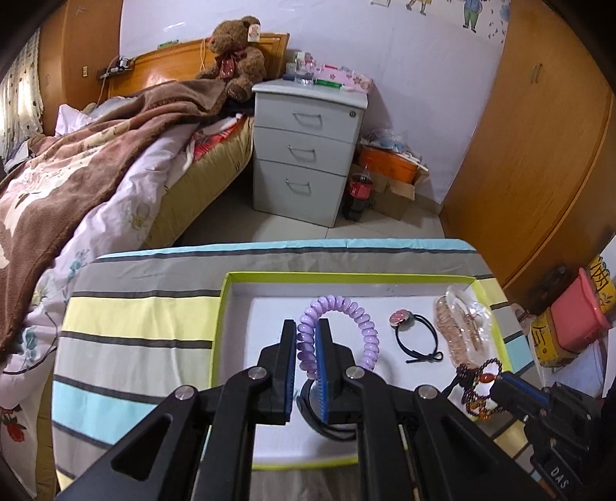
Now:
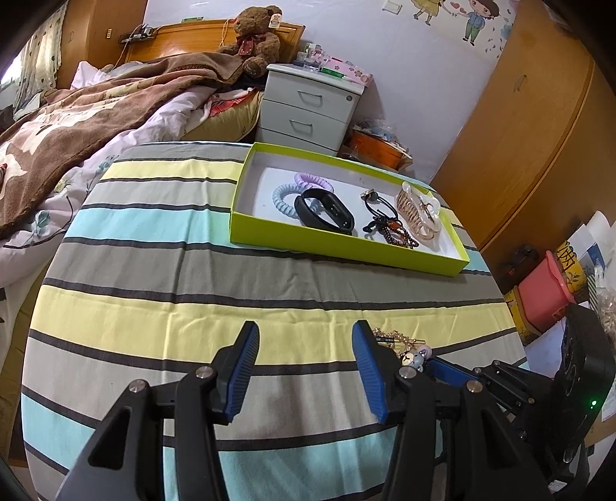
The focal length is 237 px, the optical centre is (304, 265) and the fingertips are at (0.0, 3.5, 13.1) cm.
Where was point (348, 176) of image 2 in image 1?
[372, 290]
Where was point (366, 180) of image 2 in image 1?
[396, 288]
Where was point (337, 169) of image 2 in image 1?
[356, 286]
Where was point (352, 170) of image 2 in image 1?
[377, 283]
